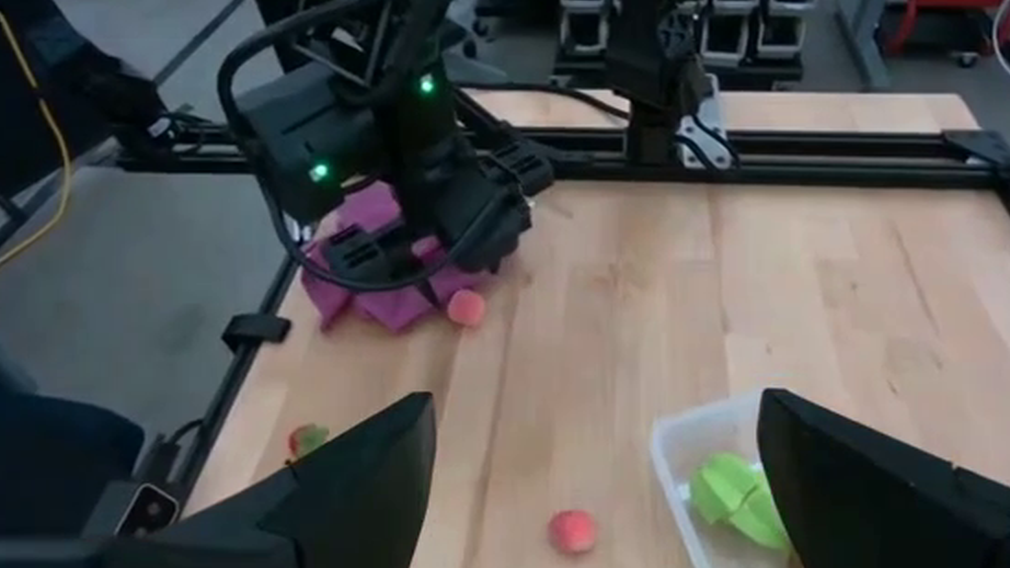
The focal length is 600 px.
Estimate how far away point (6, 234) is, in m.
1.92
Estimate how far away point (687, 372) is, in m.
0.51
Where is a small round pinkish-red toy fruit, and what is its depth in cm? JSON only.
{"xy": [569, 528], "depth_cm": 40.7}
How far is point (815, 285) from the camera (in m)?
0.56
